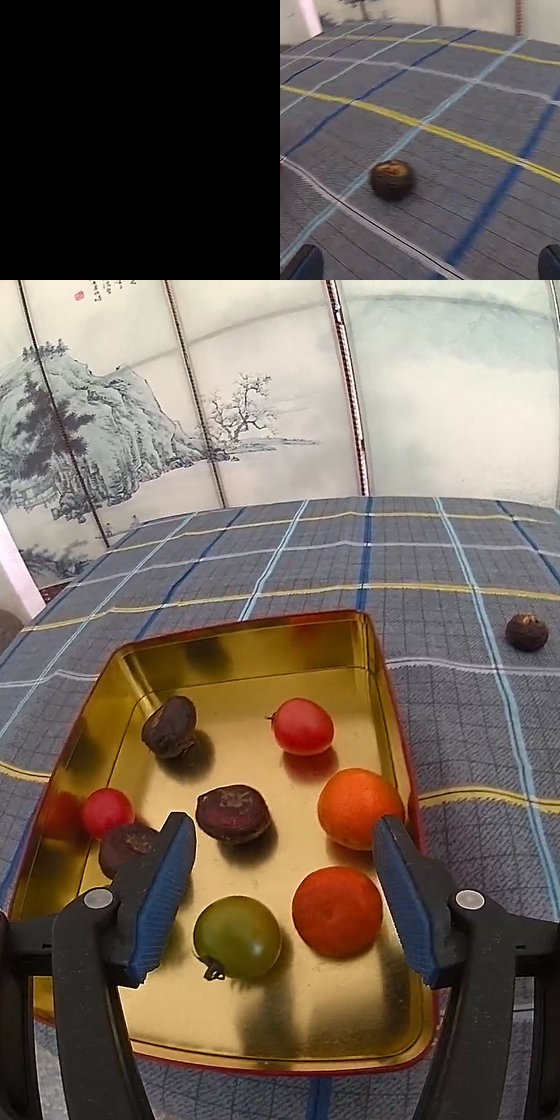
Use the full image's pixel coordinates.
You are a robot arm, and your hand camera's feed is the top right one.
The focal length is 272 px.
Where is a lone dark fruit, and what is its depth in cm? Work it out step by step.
Position in the image: (391, 179)
Edge pixels: (369, 180), (414, 180)
Size in pixels = 414 - 369 = 45 px
Actual size ≈ 3.4 cm
Depth = focal length · actual size / size in pixels = 272 · 3.4 / 45 = 20.6 cm
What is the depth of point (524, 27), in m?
0.694
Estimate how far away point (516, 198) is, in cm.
19.0
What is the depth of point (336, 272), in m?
0.163
